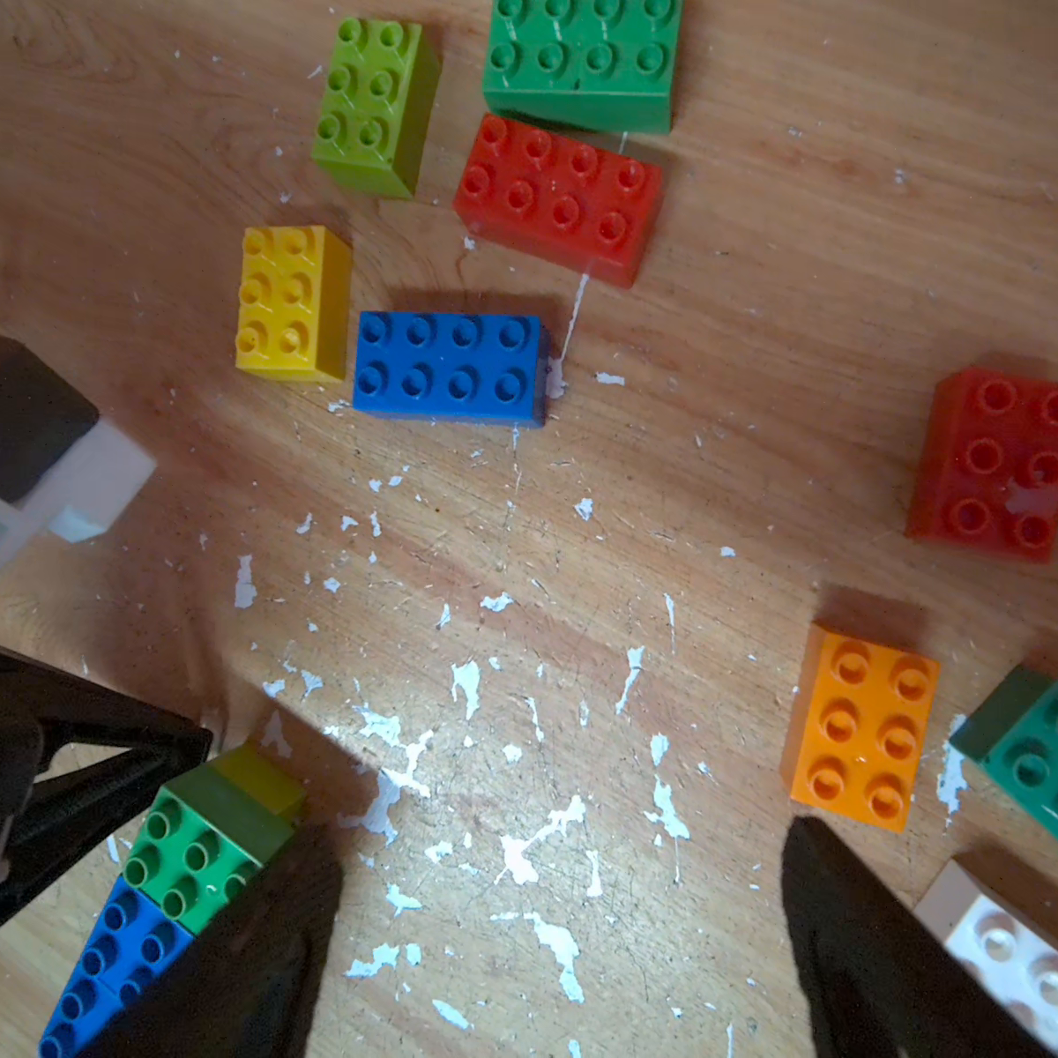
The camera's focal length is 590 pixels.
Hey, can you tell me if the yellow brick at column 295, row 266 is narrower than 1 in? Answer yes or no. No
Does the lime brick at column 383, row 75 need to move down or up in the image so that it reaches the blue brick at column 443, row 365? Down
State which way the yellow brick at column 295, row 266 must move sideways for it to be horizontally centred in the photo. Right
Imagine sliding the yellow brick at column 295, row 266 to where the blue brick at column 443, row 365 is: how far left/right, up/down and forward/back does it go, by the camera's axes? Right 2.2 in, then down 1.4 in, then back 0.5 in
